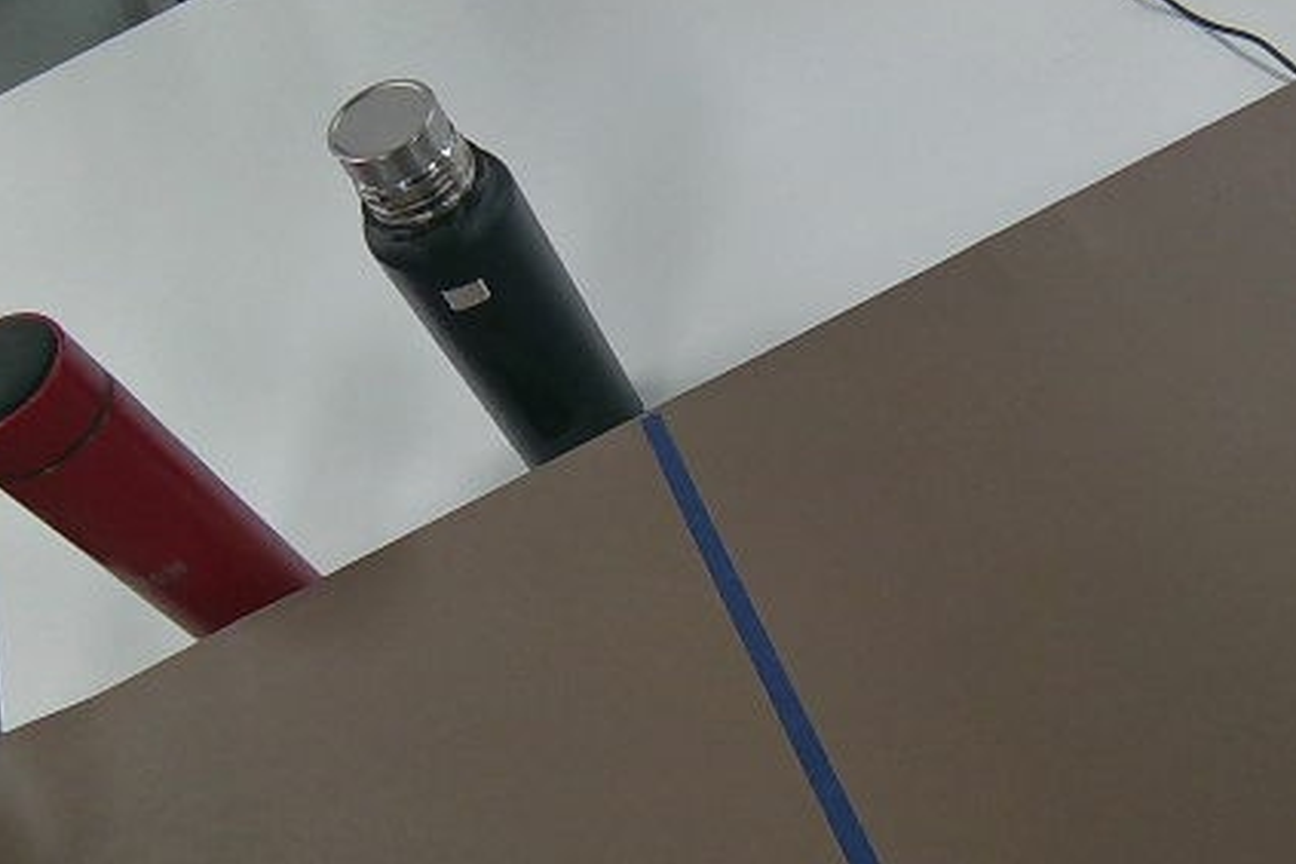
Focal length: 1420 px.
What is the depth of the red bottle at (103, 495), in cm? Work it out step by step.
True span ≈ 6.2 cm
Edges: (63, 538), (167, 429)
Span in the image = √((167 − 63)² + (538 − 429)²) = 151 px
Depth = focal length × true span ÷ span in the image = 1420 × 6.2 ÷ 151 = 58.3 cm
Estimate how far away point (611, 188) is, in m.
0.88
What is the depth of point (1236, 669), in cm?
51.6
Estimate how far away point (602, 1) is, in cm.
97.4
